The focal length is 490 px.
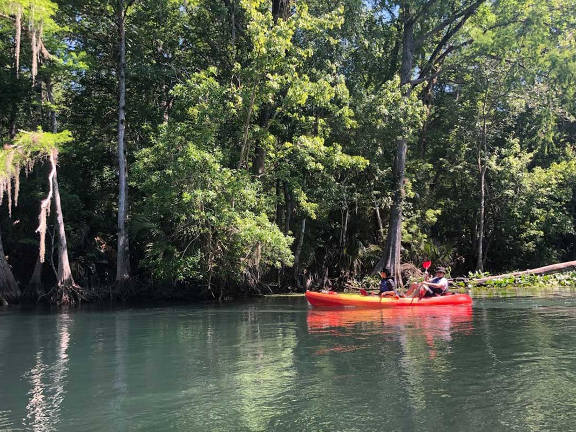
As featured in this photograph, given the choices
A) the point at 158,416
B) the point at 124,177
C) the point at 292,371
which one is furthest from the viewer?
the point at 124,177

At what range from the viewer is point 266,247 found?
55.2 ft

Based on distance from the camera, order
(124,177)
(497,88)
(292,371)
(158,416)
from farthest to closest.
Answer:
(497,88) → (124,177) → (292,371) → (158,416)

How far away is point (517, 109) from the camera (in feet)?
79.6

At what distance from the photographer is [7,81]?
62.8 feet

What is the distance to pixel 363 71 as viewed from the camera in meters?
22.1

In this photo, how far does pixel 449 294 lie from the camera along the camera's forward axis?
15.2 metres

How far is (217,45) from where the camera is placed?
69.5ft

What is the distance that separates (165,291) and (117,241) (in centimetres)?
272

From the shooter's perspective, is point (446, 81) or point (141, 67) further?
point (446, 81)

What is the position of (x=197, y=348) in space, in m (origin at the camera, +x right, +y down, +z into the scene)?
(-1.67, 2.43, 8.96)

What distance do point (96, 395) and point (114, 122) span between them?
730 inches

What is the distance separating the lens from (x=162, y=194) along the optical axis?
15.6 metres

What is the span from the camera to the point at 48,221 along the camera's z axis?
19877 mm

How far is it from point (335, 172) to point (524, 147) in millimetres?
12683

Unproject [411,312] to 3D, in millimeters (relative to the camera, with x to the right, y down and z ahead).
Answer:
(3391, 2654, 13332)

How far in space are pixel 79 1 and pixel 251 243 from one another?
12486mm

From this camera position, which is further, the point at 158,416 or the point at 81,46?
the point at 81,46

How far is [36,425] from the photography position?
16.6 feet

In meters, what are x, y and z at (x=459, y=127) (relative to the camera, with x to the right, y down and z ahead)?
(8.61, -4.45, 24.25)

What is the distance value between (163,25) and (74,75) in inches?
177

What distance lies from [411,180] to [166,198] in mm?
11896
